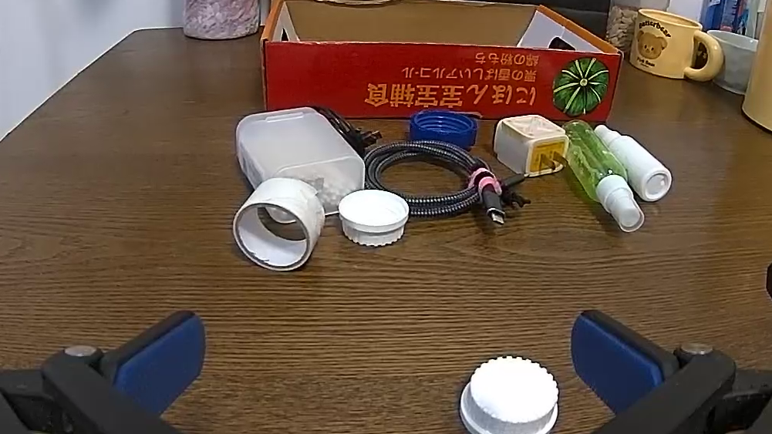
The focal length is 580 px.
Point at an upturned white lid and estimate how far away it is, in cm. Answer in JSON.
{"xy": [374, 219], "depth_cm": 33.2}
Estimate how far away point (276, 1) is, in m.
0.613
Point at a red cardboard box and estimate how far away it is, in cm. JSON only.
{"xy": [439, 92], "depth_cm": 50.3}
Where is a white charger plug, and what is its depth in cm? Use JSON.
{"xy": [530, 143], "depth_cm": 40.9}
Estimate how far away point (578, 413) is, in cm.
22.7
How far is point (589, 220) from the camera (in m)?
0.371
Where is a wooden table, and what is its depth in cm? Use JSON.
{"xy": [85, 200], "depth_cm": 36.2}
